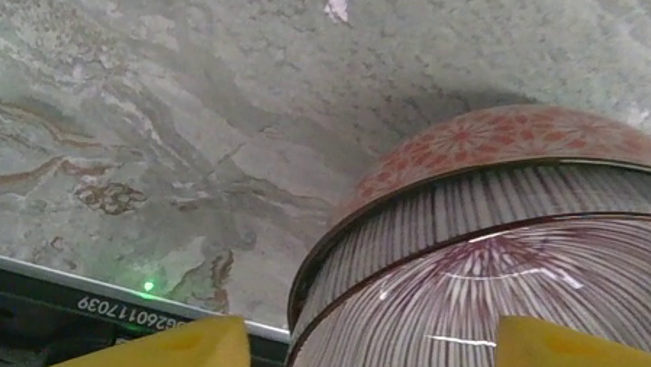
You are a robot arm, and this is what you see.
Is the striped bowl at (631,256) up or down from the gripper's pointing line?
down
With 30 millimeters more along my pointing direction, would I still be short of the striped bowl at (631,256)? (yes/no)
yes
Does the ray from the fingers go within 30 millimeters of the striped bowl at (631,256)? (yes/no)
no
